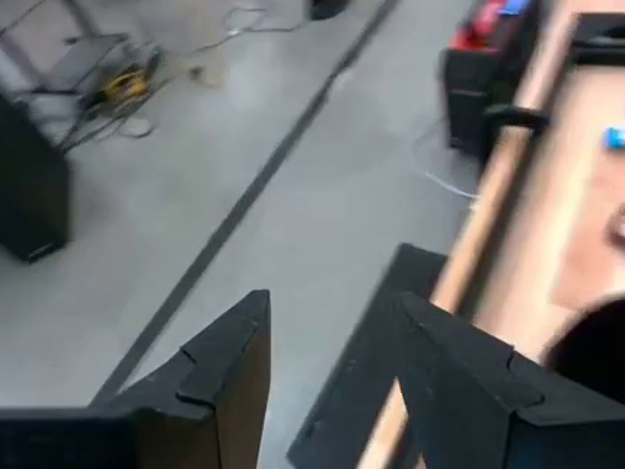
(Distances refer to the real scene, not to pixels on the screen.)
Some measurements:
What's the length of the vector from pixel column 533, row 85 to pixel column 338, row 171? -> 4.1 feet
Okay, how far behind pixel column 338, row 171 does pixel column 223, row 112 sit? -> 1.6 feet
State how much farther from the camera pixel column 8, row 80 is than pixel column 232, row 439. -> 9.2 feet
